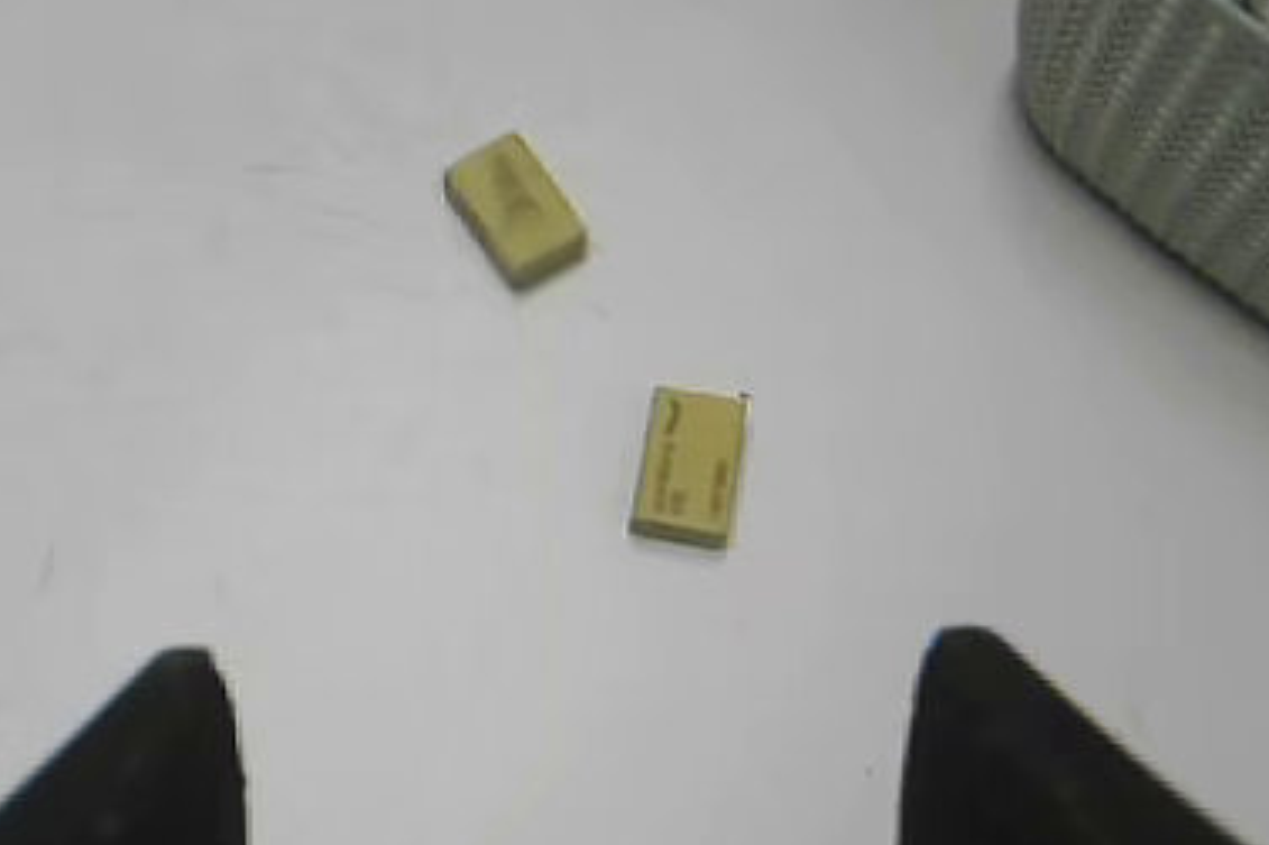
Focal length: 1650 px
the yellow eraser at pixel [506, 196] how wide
Something like 2.1 cm.
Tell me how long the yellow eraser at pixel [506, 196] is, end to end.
Best guess, 3.3 cm.
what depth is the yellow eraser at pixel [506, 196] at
That's 37.4 cm.
